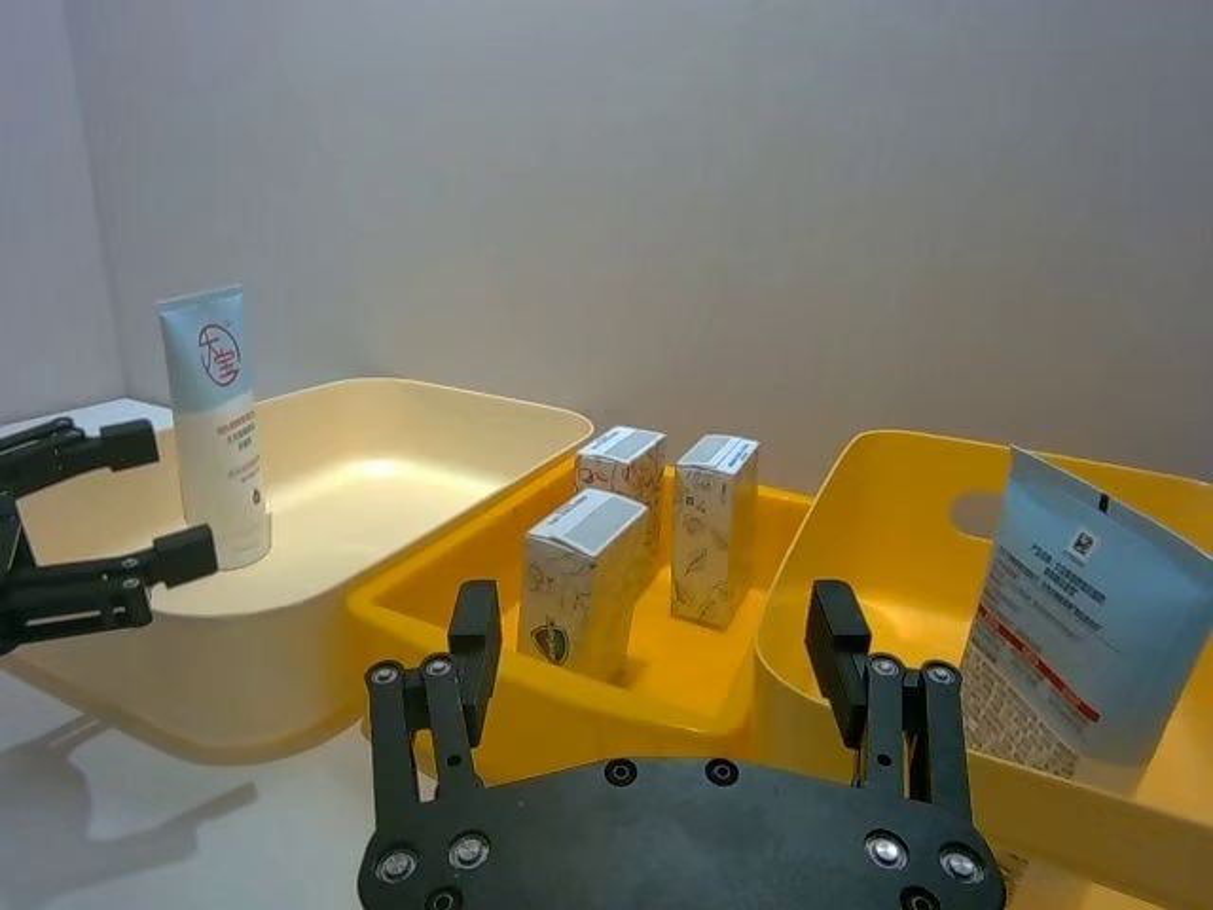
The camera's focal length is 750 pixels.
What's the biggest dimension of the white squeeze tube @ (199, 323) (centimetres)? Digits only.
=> 17.4
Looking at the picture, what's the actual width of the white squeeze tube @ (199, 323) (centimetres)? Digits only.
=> 4.7
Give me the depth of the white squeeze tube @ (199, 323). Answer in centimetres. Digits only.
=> 43.5
